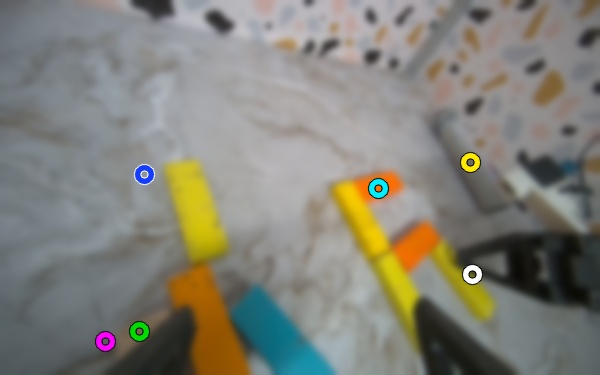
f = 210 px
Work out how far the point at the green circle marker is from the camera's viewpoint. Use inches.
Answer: 5.1 inches
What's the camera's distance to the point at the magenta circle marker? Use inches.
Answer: 5.2 inches
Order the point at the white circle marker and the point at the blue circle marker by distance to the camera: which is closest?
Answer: the point at the blue circle marker
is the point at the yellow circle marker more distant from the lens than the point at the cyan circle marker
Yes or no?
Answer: yes
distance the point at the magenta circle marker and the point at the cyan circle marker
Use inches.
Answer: 11.4 inches
